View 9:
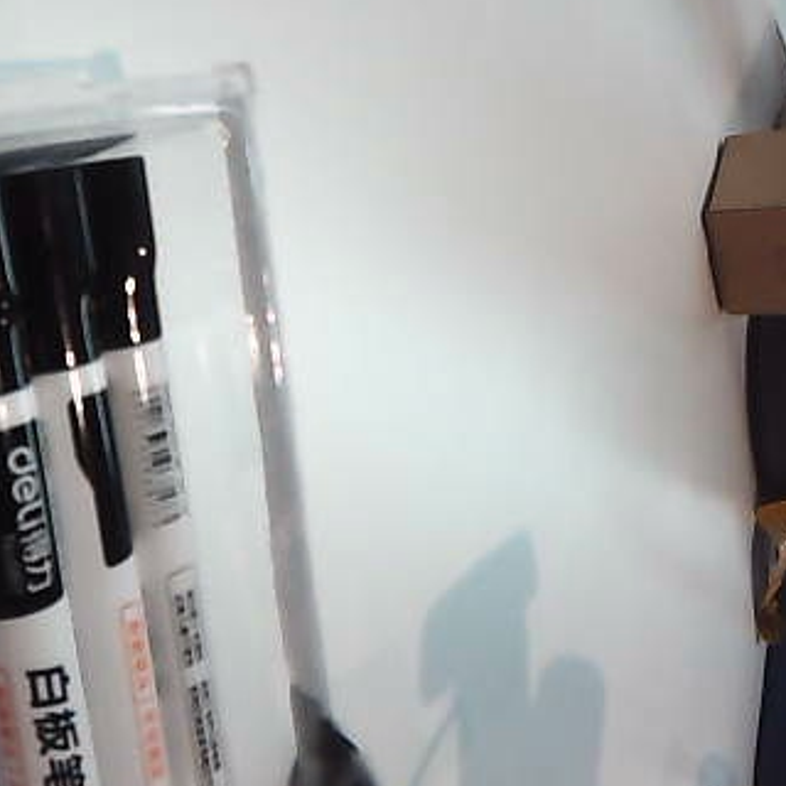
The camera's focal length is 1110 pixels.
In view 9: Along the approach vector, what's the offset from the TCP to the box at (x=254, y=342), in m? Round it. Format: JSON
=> {"value_m": 0.14}
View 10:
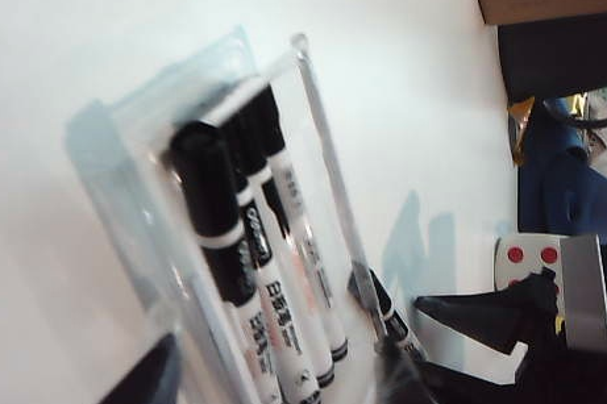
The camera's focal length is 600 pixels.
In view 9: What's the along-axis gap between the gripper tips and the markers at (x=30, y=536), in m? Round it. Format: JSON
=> {"value_m": 0.06}
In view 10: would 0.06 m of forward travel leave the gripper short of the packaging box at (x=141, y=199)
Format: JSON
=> {"value": true}
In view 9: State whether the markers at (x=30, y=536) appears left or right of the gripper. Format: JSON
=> {"value": "left"}
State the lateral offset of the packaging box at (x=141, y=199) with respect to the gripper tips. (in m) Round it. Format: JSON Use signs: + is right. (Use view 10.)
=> {"right_m": -0.06}
